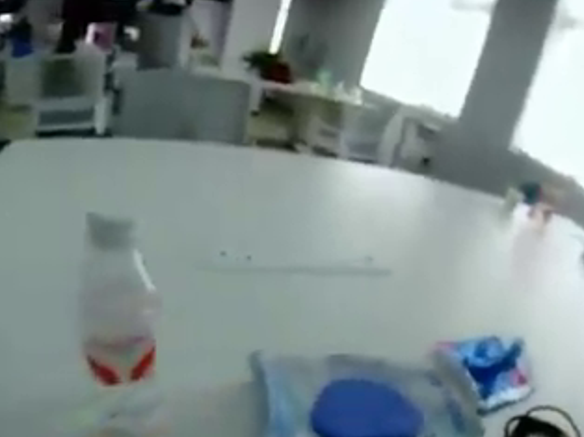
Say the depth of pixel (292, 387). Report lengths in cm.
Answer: 32 cm.
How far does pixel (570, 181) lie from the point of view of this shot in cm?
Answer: Close to 212 cm.
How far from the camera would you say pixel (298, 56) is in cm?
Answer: Around 587 cm.
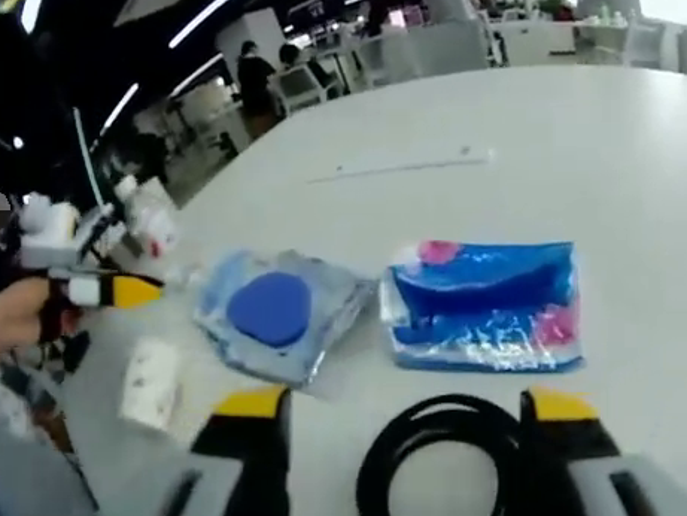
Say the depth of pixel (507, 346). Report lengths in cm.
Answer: 17 cm.
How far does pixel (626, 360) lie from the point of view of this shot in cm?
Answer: Close to 12 cm.
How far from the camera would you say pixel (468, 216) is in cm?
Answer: Around 28 cm.
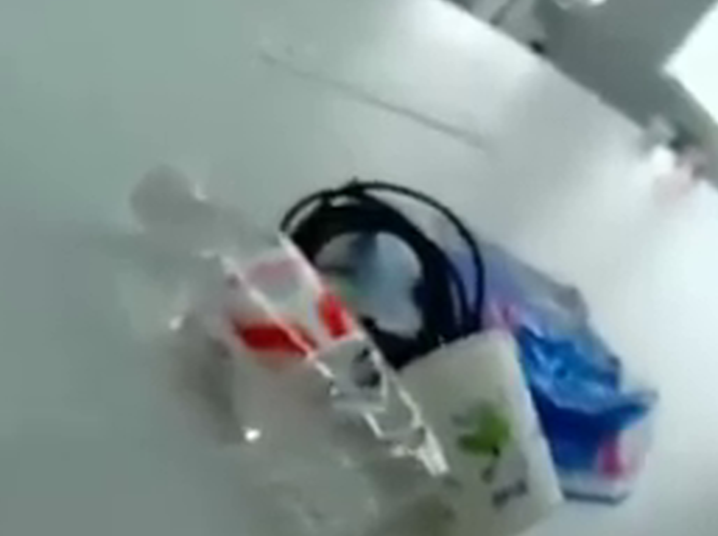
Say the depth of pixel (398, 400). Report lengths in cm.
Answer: 22 cm.
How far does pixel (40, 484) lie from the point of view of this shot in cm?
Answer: Close to 17 cm.
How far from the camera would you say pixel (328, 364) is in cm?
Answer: Around 21 cm.
